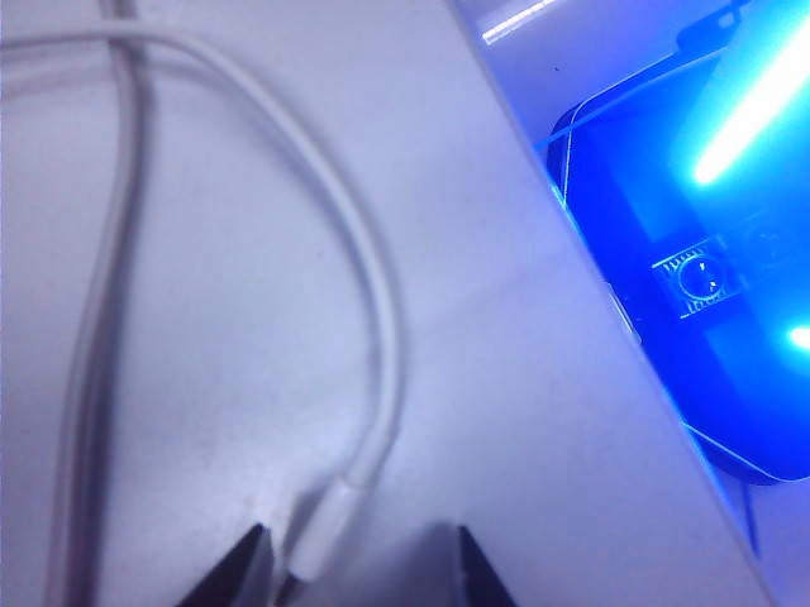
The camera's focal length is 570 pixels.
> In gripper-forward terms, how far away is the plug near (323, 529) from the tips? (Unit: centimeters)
0.9 cm.
